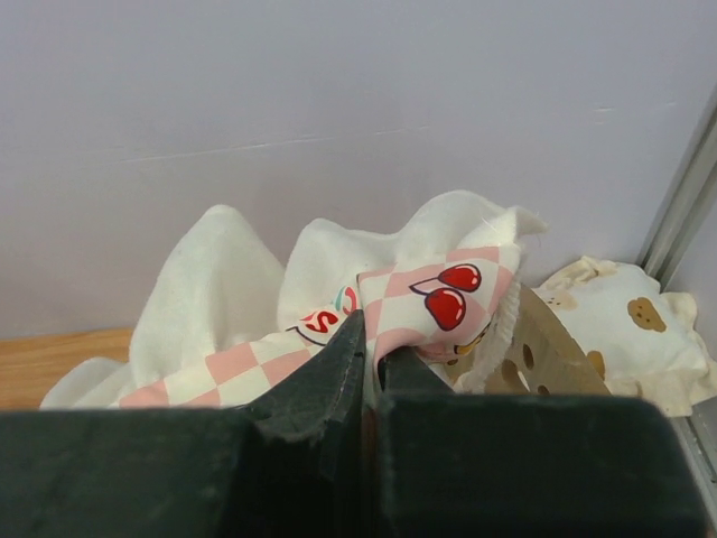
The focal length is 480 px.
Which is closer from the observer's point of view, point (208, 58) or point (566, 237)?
point (208, 58)

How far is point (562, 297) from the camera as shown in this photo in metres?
0.48

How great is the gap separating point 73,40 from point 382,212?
0.920ft

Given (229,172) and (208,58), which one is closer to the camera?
(208,58)

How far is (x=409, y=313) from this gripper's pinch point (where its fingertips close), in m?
0.04

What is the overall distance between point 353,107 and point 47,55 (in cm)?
22.4

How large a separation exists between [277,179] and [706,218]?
16.18 inches

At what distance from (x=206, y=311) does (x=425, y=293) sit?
3.84 inches

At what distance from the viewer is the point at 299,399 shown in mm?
84

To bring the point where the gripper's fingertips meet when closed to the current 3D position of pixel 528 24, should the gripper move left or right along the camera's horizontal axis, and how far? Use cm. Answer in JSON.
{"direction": "right", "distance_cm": 11.9}

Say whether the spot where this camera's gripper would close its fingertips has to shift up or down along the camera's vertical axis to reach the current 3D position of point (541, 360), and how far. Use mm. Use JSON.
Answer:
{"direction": "down", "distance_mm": 33}

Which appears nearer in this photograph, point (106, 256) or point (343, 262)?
point (343, 262)

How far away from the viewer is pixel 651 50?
35.4 cm

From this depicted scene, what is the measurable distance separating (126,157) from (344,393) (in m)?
0.41

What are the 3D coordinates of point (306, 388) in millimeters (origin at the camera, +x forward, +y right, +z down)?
(90, -9, 22)

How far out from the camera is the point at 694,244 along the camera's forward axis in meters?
0.46

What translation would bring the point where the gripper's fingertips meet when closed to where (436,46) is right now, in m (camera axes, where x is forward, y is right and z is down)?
(0.205, 0.053, -0.184)

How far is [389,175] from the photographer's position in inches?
17.52

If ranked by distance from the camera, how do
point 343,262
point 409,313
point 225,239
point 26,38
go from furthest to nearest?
point 26,38 > point 225,239 > point 343,262 > point 409,313

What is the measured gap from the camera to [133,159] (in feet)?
1.41

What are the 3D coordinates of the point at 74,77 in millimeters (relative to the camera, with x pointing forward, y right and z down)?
(374, -212, -144)

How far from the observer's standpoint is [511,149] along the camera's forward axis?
0.42 meters

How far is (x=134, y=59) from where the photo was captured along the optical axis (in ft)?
1.19

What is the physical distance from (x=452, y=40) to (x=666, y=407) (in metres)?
0.38

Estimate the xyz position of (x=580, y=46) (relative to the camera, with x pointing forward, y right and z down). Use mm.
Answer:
(353, 171, -171)

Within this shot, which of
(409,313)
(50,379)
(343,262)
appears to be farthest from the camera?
(50,379)

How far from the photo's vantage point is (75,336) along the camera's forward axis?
2.025 feet
